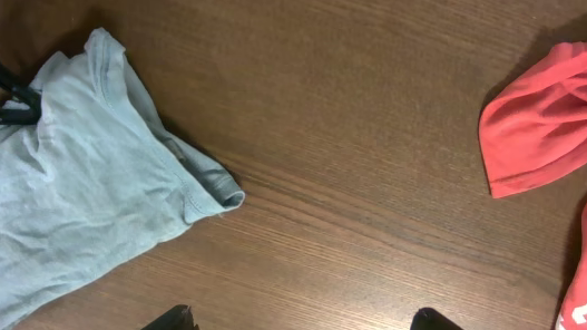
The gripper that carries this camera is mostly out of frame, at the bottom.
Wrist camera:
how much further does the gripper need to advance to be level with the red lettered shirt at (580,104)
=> 22.7 cm
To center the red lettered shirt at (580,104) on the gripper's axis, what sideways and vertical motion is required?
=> 22.7 cm right, 1.6 cm up
